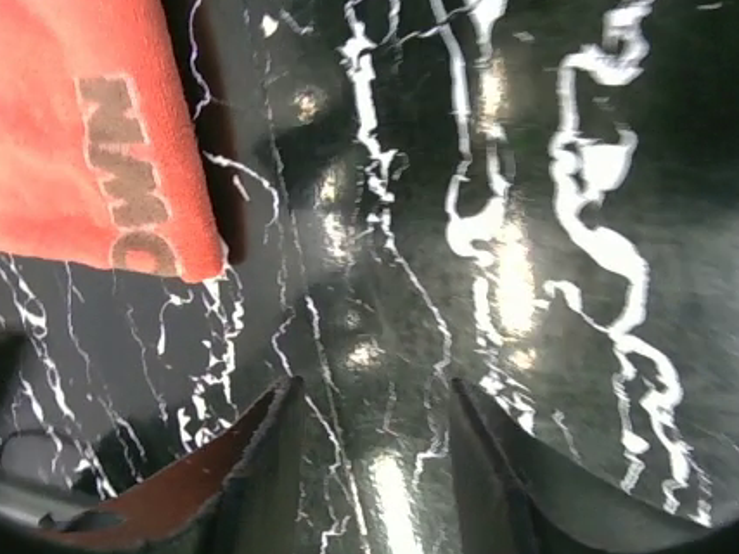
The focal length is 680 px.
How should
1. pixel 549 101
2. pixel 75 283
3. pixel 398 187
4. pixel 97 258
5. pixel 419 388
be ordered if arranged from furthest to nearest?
pixel 75 283
pixel 97 258
pixel 419 388
pixel 398 187
pixel 549 101

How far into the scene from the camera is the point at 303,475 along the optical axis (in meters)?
0.327

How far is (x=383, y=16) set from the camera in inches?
8.61

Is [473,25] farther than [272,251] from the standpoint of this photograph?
No

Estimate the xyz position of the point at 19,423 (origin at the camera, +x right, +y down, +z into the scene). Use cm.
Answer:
(-23.7, 9.9, 45.7)

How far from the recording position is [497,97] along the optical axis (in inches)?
8.26

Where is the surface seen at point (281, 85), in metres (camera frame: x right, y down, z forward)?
(-0.032, -0.069, 0.248)

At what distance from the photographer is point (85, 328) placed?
37.2 cm

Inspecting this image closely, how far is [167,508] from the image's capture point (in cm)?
7.9

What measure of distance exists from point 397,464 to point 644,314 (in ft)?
0.427

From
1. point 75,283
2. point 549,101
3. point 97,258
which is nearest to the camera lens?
point 549,101

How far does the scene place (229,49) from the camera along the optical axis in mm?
253

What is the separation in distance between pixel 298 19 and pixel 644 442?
0.613ft

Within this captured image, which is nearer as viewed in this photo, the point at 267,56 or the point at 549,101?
the point at 549,101

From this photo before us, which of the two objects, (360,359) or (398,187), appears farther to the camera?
(360,359)

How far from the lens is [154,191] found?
0.899 ft

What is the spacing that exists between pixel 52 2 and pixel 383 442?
8.74 inches

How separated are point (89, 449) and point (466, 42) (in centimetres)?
34.7

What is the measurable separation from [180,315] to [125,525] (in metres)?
0.263

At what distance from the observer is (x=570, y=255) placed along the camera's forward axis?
21.7cm

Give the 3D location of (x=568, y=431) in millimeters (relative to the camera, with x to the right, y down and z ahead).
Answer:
(72, 56, 242)

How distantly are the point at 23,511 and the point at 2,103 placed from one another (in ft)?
1.144

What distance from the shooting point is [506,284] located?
233 mm
